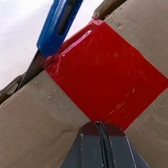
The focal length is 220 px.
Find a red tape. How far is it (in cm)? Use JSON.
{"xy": [106, 76], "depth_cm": 11.1}
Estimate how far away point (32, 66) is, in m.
0.11
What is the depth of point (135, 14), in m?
0.12
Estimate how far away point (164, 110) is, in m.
0.11
